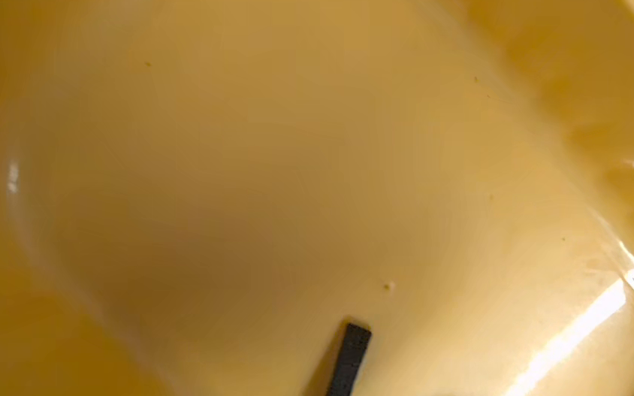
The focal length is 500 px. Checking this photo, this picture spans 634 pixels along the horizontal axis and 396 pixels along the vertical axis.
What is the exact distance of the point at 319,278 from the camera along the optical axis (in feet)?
0.53

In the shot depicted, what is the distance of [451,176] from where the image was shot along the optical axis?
0.15 meters

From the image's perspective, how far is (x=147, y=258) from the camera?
16.6cm

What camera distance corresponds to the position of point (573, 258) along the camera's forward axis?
150mm

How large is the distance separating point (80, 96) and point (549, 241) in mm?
145

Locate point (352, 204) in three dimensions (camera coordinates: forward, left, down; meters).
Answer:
(0.157, -0.012, 0.002)

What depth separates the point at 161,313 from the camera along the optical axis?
16.7 cm

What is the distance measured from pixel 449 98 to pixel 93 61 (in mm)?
102

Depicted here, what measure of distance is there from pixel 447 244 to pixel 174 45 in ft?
0.32

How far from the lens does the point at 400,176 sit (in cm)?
15.5

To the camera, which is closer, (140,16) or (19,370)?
(19,370)

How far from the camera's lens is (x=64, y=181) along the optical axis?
0.546 feet

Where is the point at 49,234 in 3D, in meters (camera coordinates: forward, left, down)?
(0.167, 0.075, 0.011)

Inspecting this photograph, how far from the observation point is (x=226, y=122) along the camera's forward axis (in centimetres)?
16.0

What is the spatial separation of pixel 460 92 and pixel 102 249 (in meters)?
0.12

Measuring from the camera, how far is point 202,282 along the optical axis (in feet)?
0.54

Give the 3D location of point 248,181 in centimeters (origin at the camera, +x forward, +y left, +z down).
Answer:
(16.1, 1.9, -0.4)

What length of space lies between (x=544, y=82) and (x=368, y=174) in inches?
2.26

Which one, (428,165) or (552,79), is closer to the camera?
(552,79)

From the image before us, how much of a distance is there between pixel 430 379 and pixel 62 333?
0.11m
